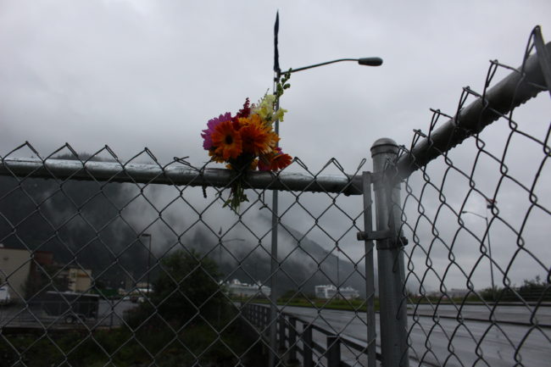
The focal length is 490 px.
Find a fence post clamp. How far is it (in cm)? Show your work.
Pixel: (383, 236)
Edge pixels: (356, 234), (407, 242)
Size in pixels = √((407 − 356)² + (242 − 234)²) = 52 px
True size ≈ 12.1 cm
Distance = focal length × true size / size in pixels = 490 × 12.1 / 52 = 114.0 cm
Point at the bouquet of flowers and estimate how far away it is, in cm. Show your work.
Pixel: (247, 142)
Edge pixels: (225, 205), (284, 83)
Size in pixels = √((284 − 225)² + (205 − 83)²) = 136 px
True size ≈ 32.6 cm
Distance = focal length × true size / size in pixels = 490 × 32.6 / 136 = 117.5 cm
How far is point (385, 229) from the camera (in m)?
1.166
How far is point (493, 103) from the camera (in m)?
0.870
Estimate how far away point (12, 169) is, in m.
1.191
